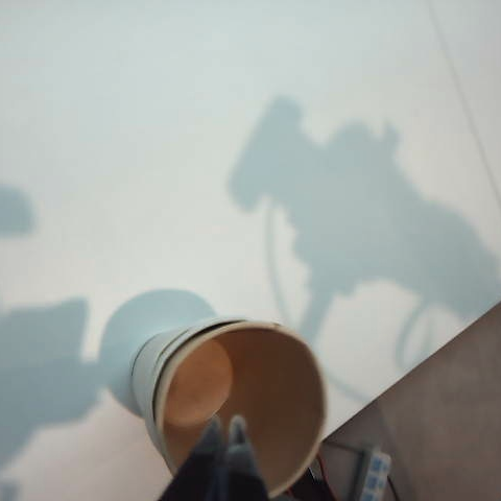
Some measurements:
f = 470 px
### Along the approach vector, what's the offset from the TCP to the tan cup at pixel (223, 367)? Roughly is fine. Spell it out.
six inches

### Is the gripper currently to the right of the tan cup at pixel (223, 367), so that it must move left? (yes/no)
yes

